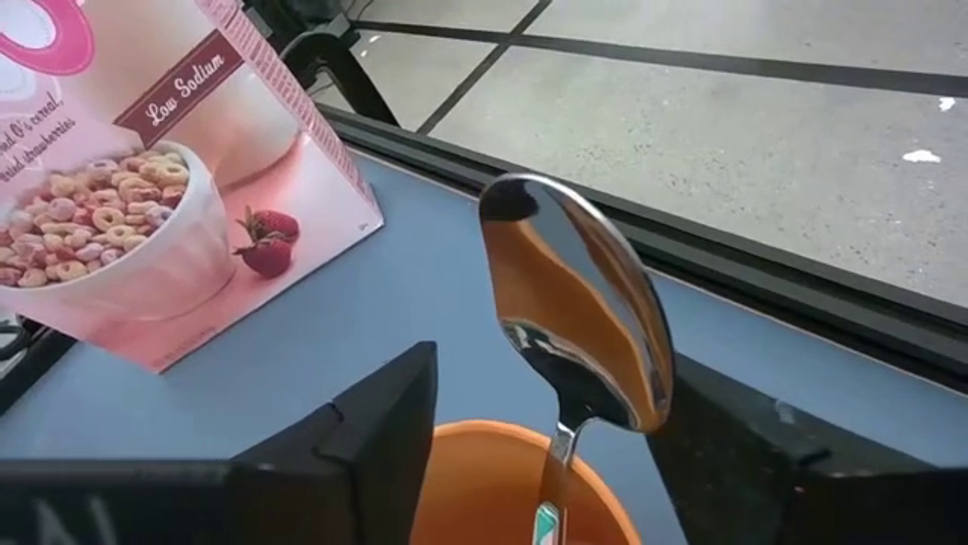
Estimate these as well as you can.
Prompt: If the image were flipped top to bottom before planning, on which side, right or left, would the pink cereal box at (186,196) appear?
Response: Left.

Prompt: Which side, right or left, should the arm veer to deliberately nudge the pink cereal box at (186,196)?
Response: Left.

